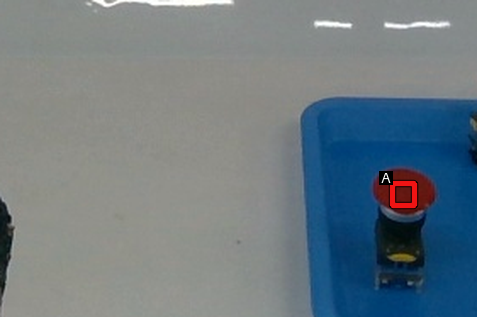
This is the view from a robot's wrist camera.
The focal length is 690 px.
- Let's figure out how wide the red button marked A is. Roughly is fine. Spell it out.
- four centimetres
